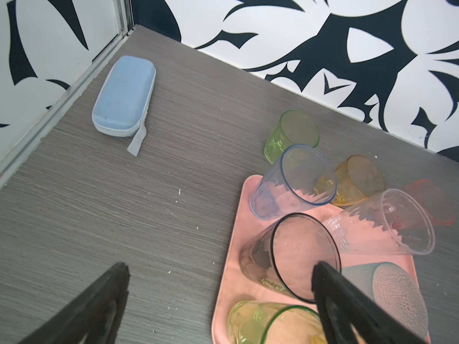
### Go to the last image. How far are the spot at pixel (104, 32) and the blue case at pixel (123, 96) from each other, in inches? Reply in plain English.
Around 10.6 inches.

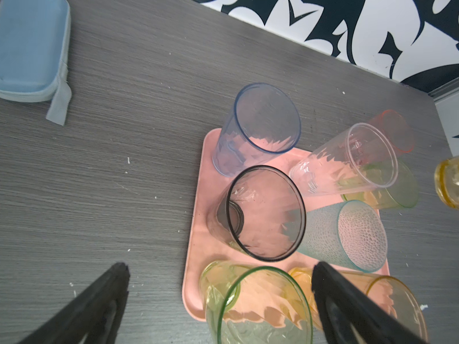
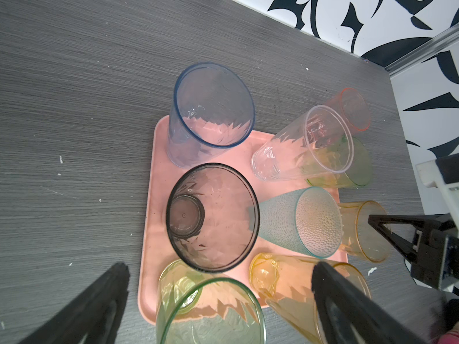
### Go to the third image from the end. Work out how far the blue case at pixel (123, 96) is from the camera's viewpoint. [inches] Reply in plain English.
I'd say 13.3 inches.

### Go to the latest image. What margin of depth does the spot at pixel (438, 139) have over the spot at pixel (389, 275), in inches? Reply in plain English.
Depth difference is 6.0 inches.

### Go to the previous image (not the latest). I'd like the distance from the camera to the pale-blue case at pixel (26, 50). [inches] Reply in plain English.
Its depth is about 9.3 inches.

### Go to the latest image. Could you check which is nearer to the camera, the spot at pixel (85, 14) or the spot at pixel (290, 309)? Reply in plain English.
The spot at pixel (290, 309) is nearer the lens.

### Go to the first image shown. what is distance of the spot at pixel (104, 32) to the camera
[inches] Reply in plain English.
It's about 18.2 inches away.

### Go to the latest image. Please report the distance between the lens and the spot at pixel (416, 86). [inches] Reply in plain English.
The camera is 26.2 inches from the spot at pixel (416, 86).

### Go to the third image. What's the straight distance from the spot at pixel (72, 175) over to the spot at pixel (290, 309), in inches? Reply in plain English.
Just about 11.8 inches.

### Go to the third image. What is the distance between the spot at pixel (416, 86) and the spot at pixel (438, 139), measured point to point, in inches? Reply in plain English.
About 7.2 inches, straight-line.

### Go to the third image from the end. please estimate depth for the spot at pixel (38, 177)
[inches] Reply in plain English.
11.2 inches, roughly.

